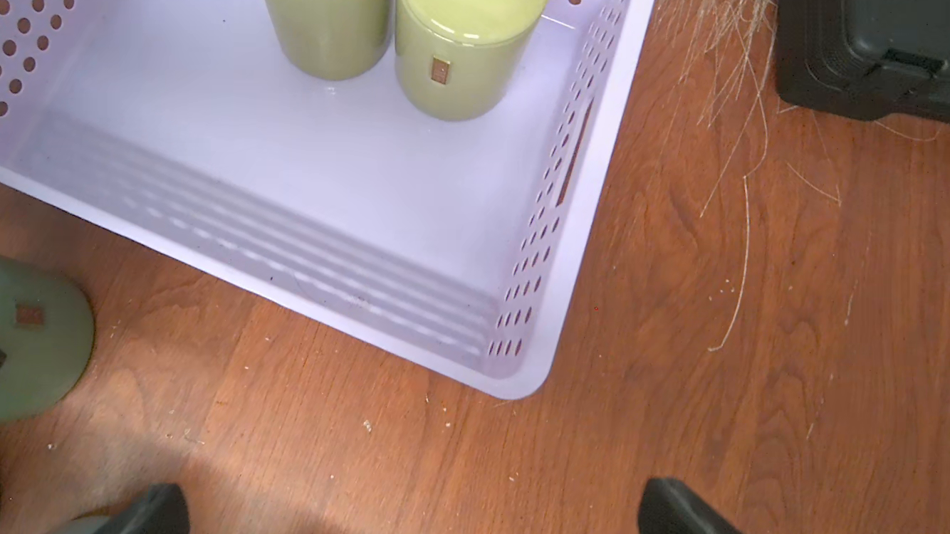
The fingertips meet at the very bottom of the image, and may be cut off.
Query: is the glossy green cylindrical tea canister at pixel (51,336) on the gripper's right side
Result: No
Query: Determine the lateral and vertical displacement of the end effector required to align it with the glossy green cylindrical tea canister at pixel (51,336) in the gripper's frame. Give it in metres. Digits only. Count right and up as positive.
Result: (-0.182, -0.057)
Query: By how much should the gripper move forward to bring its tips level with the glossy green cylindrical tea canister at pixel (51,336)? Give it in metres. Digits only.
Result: 0.128
